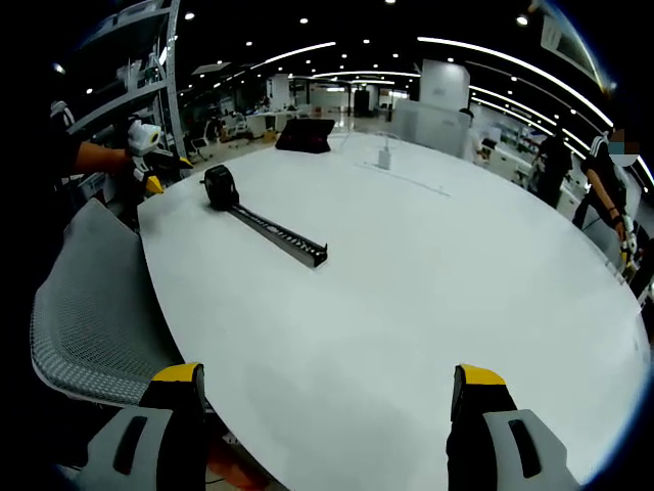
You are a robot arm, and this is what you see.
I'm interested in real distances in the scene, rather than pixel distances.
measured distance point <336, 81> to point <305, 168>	5844 mm
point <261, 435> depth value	127 mm
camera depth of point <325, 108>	4602 mm
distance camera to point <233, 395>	151 mm
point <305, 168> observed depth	543 mm
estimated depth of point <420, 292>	241 mm
